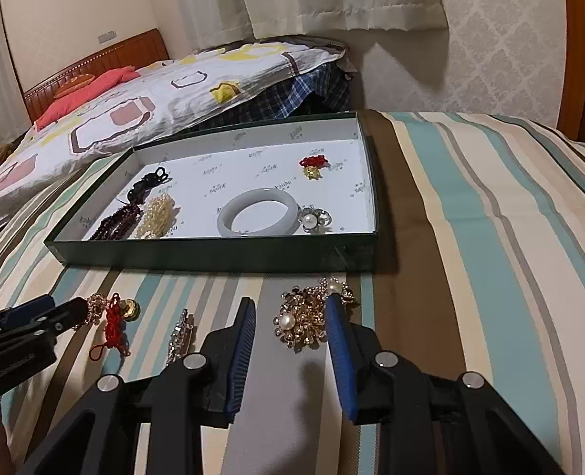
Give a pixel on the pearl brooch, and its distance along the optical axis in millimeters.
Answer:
[305, 325], 158 millimeters

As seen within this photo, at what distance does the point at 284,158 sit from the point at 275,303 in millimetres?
192

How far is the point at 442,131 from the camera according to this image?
0.312 metres

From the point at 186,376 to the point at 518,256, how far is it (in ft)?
0.726

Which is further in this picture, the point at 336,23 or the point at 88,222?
the point at 336,23

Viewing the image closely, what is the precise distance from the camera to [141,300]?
0.660 feet

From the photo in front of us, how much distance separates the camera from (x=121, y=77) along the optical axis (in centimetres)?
164.2

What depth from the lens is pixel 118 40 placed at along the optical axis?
6.053 ft

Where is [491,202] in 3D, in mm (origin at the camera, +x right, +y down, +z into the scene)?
(177, -30, 214)

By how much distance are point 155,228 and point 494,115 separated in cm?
55.6

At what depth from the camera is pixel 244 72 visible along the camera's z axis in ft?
2.489

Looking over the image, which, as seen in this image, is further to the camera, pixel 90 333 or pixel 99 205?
pixel 99 205

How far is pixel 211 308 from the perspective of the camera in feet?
0.616

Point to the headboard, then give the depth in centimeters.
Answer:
[116, 55], 186.1 centimeters

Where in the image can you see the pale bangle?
(258, 212)

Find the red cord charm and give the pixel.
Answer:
(114, 327)

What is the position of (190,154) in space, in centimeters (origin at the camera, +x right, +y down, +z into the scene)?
(-14.1, -11.5, 37.7)

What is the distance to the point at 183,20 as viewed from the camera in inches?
51.77

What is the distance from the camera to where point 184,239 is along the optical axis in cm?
18.9

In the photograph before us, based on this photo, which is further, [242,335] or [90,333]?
[90,333]

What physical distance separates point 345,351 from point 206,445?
0.103 m
